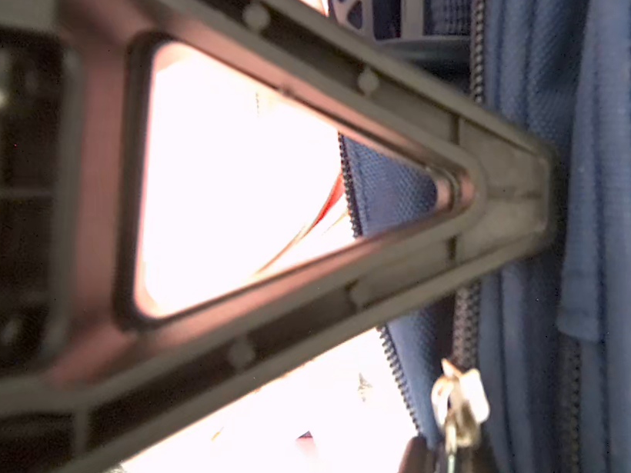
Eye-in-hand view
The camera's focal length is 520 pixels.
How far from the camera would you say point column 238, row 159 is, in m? About 0.231 meters
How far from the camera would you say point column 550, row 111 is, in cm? About 7.9 centimeters
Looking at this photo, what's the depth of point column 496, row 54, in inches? About 3.2 inches
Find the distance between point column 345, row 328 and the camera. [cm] About 6.8 centimeters
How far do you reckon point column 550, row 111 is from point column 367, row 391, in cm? About 18.7 centimeters
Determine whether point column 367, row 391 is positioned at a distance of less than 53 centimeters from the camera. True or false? True
